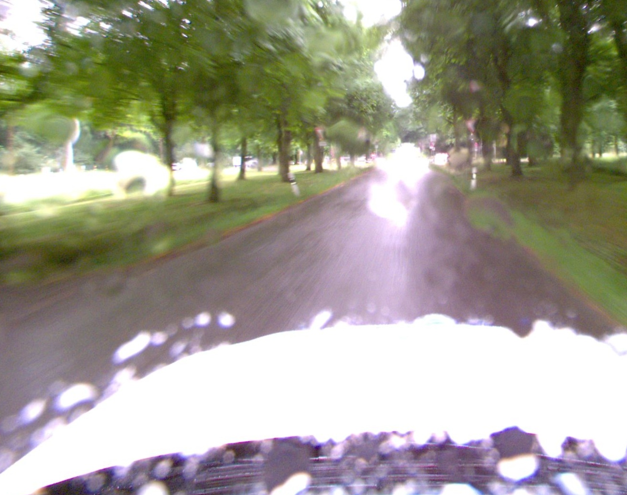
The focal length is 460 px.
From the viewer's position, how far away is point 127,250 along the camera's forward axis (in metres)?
8.82

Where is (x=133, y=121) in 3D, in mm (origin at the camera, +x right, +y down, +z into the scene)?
(-9494, -6851, 26615)

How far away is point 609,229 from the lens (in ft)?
29.3

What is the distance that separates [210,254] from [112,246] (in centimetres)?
294

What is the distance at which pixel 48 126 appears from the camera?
811 inches

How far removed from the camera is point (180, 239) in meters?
9.94

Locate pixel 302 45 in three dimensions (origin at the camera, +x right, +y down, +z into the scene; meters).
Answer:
(-0.35, -6.12, 13.72)

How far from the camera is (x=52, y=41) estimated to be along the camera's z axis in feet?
52.9

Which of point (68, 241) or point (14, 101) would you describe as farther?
point (14, 101)

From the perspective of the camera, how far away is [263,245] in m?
8.53

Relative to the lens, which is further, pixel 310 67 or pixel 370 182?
pixel 370 182

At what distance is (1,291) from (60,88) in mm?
15100

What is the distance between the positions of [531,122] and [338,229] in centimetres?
3745

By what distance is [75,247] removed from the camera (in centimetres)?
964

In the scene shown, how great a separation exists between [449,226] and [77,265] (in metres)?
6.83

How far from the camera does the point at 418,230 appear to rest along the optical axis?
8965mm

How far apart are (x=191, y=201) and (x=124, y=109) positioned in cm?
993

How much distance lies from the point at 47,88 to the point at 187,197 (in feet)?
21.8

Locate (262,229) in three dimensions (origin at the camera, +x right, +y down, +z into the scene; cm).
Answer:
(-101, -44, 1062)

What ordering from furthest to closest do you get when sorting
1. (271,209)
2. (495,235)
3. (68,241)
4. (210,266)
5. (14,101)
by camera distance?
1. (14,101)
2. (271,209)
3. (68,241)
4. (495,235)
5. (210,266)

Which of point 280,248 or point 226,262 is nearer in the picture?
point 226,262

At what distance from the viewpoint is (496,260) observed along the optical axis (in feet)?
20.7

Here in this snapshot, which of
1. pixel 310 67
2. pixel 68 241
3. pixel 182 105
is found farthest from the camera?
pixel 182 105
